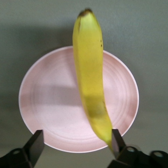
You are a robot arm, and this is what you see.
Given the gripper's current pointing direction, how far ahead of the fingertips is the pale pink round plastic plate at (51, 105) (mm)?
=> 75 mm.
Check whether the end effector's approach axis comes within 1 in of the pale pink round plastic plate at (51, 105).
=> No.
